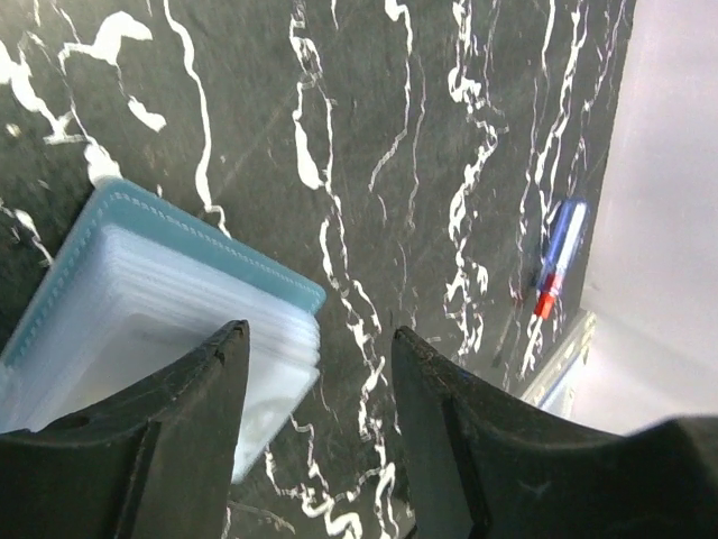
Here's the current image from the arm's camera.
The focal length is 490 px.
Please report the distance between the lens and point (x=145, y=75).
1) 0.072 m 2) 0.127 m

2

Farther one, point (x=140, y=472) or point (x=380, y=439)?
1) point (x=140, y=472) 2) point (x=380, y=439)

2

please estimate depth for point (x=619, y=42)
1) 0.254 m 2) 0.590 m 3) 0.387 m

3

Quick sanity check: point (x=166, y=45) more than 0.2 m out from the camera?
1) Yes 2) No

2

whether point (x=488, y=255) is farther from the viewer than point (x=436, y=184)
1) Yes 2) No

1

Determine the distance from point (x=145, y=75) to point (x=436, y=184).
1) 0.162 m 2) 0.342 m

1

